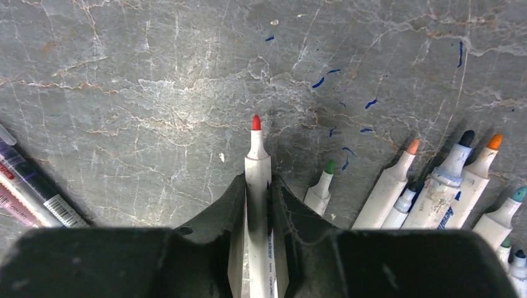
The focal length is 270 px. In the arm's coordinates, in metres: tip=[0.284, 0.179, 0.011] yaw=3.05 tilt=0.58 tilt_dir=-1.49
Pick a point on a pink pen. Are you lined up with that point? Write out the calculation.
Pink pen: at (20, 209)
Where the gripper would land: (259, 180)
Offset right in the picture ~ -0.164 m
Offset up in the picture ~ -0.031 m
Picture right, in the arm's axes = (cos(yaw), sin(yaw)) = (cos(3.05), sin(3.05)) = (-0.996, 0.091)
Picture up, in the arm's axes = (-sin(yaw), cos(yaw)) = (-0.091, -0.996)
Move = offset right * picture right + offset up * picture up = -0.164 * (-0.996, 0.091) + (-0.031) * (-0.091, -0.996) = (0.166, 0.016) m
Target = tip + move = (0.284, 0.179) + (0.166, 0.016) = (0.450, 0.195) m
Length of the move = sqrt(0.166**2 + 0.016**2) = 0.167 m
Lined up (within 0.02 m)? 0.167 >= 0.02, so no
